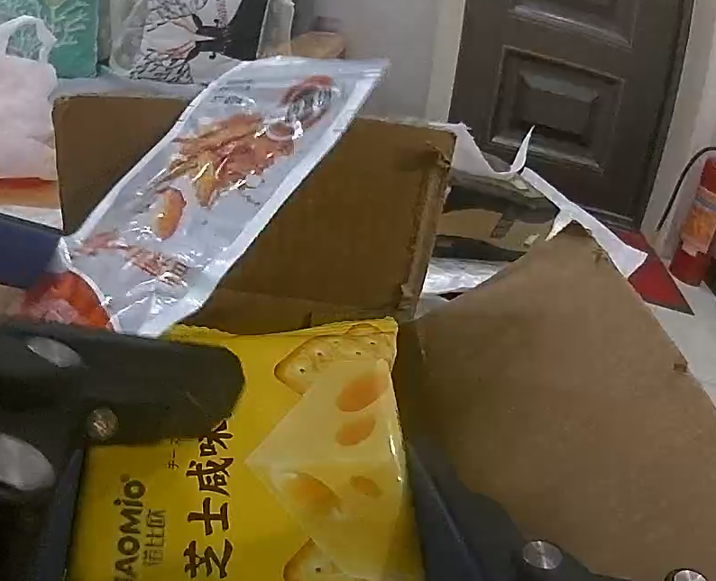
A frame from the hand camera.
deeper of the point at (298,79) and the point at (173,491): The point at (298,79)
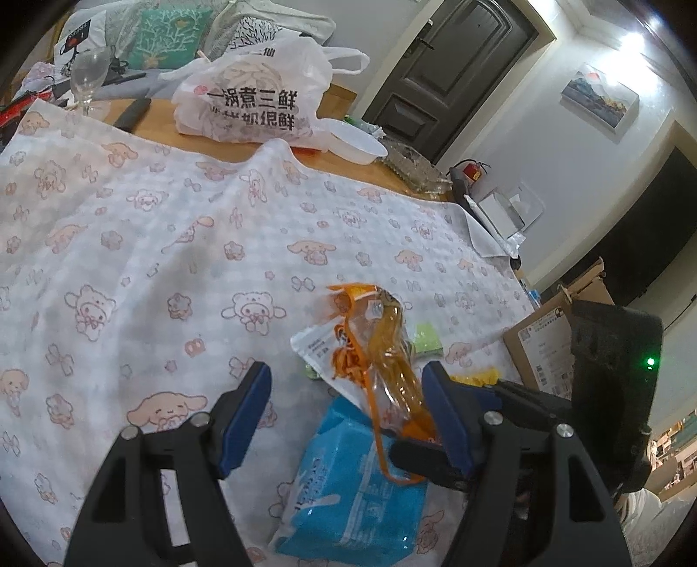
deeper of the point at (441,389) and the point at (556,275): The point at (556,275)
